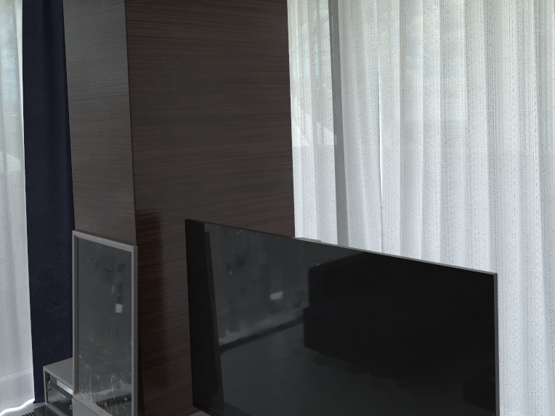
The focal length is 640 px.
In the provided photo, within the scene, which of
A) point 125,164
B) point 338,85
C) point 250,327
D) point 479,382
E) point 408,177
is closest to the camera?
point 479,382

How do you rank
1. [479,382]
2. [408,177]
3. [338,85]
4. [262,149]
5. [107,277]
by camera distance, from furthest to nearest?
1. [338,85]
2. [408,177]
3. [262,149]
4. [107,277]
5. [479,382]

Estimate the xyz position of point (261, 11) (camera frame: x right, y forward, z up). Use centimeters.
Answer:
(-7, 264, 83)

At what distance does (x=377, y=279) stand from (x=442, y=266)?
0.21 m

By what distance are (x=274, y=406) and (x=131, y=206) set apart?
0.85m

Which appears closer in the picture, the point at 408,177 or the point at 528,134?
the point at 528,134

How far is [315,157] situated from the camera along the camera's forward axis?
12.0 ft

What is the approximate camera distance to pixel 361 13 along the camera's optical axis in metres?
3.35

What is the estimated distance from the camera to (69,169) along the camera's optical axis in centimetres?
394

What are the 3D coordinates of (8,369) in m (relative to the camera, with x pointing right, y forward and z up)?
(-1.54, 3.82, -0.92)

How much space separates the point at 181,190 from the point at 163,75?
1.44 feet

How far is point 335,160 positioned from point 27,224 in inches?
71.3

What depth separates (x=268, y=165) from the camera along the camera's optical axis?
275cm

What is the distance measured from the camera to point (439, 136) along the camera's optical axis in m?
3.14

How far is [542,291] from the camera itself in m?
2.85

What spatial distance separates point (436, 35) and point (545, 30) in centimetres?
57

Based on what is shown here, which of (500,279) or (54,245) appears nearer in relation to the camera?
(500,279)

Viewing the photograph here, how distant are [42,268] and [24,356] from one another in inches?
20.8

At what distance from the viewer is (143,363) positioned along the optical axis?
7.95 ft

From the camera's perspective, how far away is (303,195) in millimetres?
3828

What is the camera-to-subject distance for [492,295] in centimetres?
148

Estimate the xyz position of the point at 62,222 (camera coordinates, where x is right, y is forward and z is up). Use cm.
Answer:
(-128, 387, -8)
